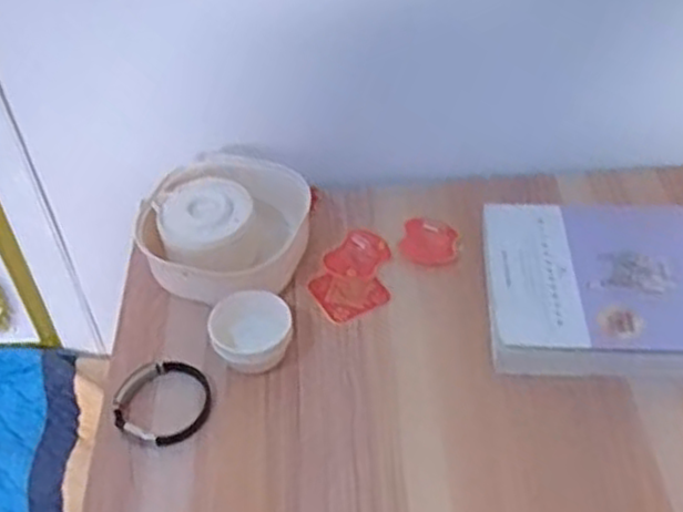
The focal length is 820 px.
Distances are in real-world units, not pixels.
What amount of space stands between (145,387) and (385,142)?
1.203ft

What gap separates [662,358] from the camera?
59.9 cm

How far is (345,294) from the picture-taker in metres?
0.676

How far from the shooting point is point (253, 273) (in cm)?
67.0

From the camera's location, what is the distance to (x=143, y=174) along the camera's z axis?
87.3 centimetres

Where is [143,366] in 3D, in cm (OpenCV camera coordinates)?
(-14.9, 8.3, 62.0)

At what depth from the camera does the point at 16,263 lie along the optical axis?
875 mm

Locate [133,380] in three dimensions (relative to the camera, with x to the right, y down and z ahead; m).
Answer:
(-0.154, 0.093, 0.611)

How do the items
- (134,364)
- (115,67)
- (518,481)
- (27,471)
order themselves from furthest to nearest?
(27,471), (115,67), (134,364), (518,481)

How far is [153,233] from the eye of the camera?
66.5 cm

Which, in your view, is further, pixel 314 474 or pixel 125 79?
pixel 125 79

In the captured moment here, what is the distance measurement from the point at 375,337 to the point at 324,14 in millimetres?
309

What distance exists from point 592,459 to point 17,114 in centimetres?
57.9

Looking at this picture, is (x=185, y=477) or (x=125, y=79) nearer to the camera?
(x=185, y=477)

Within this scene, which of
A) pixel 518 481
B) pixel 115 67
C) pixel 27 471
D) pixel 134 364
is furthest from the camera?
pixel 27 471

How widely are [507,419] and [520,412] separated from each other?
1.2 cm

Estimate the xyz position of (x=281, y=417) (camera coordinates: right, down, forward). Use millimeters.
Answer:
(-44, 118, 597)

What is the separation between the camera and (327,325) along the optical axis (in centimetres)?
65.5

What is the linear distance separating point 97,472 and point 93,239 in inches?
14.50

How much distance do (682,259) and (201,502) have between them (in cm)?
41.8

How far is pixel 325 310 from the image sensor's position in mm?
665

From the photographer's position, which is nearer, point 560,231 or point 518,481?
point 518,481

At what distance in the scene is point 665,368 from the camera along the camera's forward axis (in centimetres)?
59.9
